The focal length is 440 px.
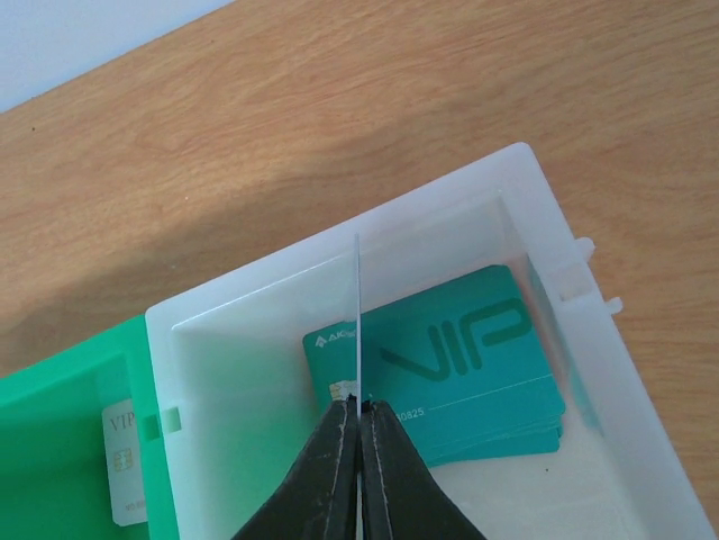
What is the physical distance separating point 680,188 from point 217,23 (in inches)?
10.07

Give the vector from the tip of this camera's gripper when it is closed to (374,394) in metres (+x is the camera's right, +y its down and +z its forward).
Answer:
(0.006, 0.012, 0.066)

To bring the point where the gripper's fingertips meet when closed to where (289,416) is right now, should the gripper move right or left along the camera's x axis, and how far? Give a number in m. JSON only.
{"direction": "left", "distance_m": 0.026}

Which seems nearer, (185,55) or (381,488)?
(381,488)

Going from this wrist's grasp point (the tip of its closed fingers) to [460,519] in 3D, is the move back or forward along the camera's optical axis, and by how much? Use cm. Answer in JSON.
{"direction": "back", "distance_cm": 4.3}

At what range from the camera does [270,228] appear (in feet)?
0.726

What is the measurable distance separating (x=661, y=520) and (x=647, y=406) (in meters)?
0.021

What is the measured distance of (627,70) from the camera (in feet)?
0.563

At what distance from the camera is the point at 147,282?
246 millimetres

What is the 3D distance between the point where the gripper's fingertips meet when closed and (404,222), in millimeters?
49

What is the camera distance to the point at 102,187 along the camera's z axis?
0.903ft

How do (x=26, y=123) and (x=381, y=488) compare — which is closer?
(x=381, y=488)

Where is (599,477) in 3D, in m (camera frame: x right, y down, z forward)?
(0.082, 0.071, 0.147)

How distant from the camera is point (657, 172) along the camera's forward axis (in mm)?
161

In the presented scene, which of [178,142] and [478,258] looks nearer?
[478,258]

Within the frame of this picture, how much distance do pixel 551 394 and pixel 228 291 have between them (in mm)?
109

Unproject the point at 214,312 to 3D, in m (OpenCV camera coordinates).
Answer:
(-0.042, 0.013, 0.130)

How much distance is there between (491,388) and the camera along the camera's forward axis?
151 mm

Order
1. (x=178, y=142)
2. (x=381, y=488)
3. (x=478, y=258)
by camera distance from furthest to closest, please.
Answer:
(x=178, y=142), (x=478, y=258), (x=381, y=488)

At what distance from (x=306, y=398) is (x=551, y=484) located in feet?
0.310

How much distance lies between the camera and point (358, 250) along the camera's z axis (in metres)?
0.115

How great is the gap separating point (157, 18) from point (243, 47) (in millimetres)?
72

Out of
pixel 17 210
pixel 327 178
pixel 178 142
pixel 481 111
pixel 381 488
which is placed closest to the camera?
pixel 381 488

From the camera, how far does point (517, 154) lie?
4.11 inches

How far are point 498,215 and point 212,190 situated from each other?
0.567ft

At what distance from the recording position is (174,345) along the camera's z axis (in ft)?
0.427

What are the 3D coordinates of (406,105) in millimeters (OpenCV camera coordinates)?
(23, -75, 205)
